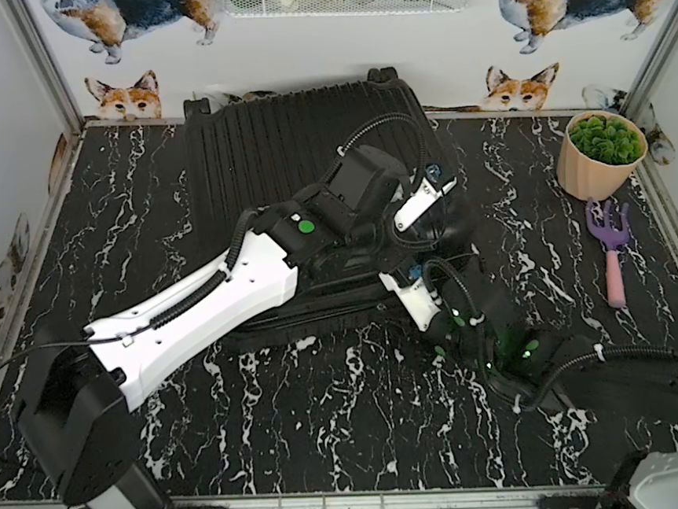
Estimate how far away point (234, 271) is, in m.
0.52
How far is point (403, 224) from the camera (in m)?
0.69
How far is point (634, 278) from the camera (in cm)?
99.7
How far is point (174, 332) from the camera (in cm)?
46.7
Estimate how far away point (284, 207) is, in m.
0.58
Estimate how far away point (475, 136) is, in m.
1.22
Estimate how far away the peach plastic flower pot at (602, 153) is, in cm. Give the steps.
True size ≈ 16.0 cm
Edge pixels: (602, 109), (602, 197)
Size in pixels = 197 − 109 = 88 px
Focal length ≈ 590 px
Depth = focal length × true size / size in pixels = 590 × 16.0 / 88 = 107.3 cm
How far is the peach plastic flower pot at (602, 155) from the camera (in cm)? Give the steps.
True size ≈ 14.7 cm
Edge pixels: (558, 155), (646, 155)
Size in pixels = 646 − 558 = 88 px
Depth = focal length × true size / size in pixels = 590 × 14.7 / 88 = 98.6 cm
